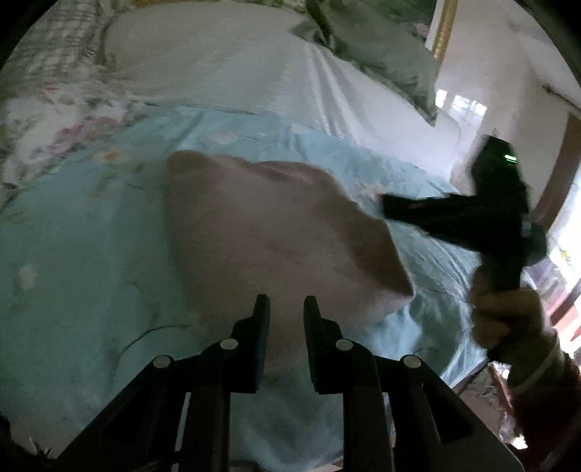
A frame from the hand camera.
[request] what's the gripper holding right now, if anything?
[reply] nothing, it's empty
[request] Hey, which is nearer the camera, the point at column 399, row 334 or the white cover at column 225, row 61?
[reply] point at column 399, row 334
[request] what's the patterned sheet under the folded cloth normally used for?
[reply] covering a bed
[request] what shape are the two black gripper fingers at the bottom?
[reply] they're long and narrow, tapering toward the tips.
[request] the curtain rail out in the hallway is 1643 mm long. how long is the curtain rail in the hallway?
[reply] the hallway curtain rail is 1643 mm long.
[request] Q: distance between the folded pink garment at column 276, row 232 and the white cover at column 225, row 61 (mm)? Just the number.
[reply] 524
